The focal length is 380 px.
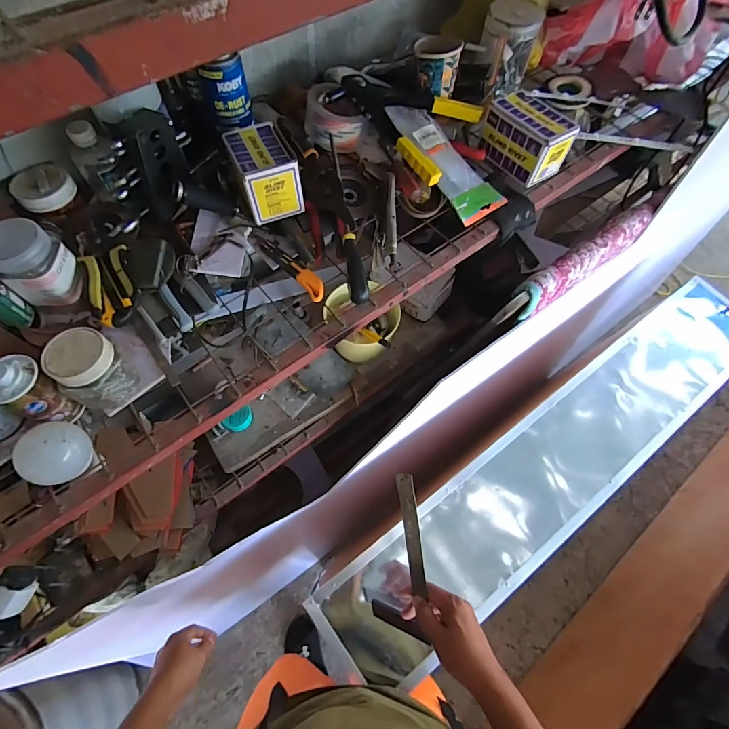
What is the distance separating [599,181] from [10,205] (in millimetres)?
1445

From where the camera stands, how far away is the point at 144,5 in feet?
0.55

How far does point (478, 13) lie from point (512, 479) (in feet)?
3.92

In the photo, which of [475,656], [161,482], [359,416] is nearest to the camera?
[475,656]

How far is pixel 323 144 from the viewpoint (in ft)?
2.10

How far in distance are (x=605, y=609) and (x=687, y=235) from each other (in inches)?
57.86

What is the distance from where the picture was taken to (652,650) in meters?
1.14

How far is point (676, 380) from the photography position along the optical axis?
3.247 feet

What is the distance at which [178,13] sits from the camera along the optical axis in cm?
17.1

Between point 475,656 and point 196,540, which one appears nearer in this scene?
point 475,656

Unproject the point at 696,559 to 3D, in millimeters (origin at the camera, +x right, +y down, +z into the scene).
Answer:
(1008, 596, 1198)

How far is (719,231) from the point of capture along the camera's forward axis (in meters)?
2.10

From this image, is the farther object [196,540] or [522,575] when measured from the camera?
[196,540]

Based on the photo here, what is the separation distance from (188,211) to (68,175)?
0.17m

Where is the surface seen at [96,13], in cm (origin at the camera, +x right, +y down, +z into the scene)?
(-11.4, -14.9, 16.0)

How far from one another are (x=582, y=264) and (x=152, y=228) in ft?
2.52

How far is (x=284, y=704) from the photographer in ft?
1.85

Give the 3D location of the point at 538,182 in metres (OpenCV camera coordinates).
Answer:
(0.293, -0.310, 0.659)

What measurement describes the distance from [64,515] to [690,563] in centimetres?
159.3

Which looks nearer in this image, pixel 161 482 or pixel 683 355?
pixel 161 482

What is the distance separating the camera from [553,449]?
1.14 metres

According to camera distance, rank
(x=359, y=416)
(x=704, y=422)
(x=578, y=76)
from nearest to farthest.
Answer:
(x=578, y=76) → (x=359, y=416) → (x=704, y=422)

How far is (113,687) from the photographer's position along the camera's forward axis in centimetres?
104.3
